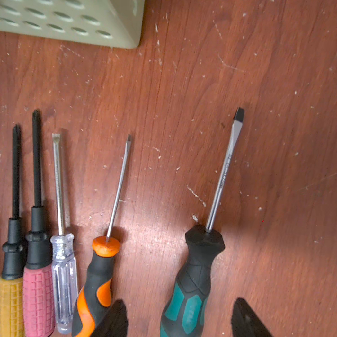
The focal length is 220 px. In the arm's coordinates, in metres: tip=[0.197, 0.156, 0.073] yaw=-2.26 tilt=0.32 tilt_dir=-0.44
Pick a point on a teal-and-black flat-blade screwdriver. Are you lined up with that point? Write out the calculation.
Teal-and-black flat-blade screwdriver: pixel (194, 290)
Where the gripper would land: (191, 261)
Gap right in the picture ~ 0.003 m
Gap up in the picture ~ -0.017 m
Picture right, in the arm's axes = (cos(yaw), sin(yaw)) = (cos(-2.26), sin(-2.26)) = (-0.636, -0.772)
Picture up, in the arm's axes = (-sin(yaw), cos(yaw)) = (0.772, -0.636)
Move = gap right * picture right + gap up * picture up = 0.003 * (-0.636, -0.772) + (-0.017) * (0.772, -0.636) = (-0.015, 0.008) m
Goal = tip + move = (0.197, 0.156) + (-0.015, 0.008) = (0.182, 0.164) m
Length of the move = sqrt((-0.015)**2 + 0.008**2) = 0.017 m
Lined up (within 0.02 m)? 0.017 < 0.02, so yes
